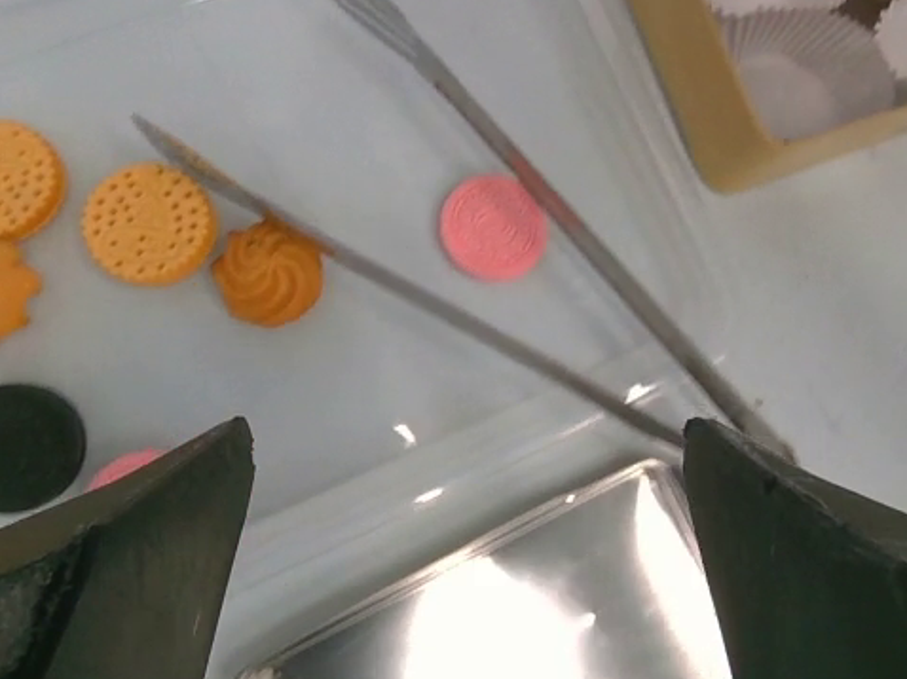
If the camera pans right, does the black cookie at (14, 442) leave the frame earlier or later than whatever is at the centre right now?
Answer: earlier
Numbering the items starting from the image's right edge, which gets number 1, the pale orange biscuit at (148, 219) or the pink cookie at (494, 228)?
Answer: the pink cookie
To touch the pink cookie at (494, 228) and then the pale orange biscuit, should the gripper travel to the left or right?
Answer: left
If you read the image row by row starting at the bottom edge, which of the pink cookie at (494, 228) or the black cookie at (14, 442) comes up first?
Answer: the black cookie
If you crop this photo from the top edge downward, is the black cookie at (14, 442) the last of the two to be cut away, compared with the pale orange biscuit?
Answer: yes
